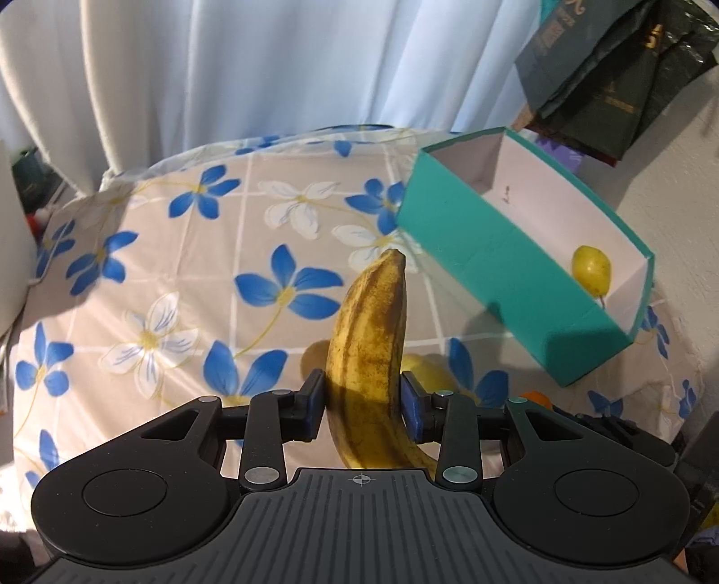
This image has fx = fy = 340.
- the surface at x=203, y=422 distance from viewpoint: 7.6 centimetres
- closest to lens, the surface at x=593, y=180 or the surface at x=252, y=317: The surface at x=252, y=317
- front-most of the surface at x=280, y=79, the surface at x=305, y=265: The surface at x=305, y=265
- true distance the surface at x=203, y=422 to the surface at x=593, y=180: 77.7 centimetres
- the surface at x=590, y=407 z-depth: 30.3 centimetres
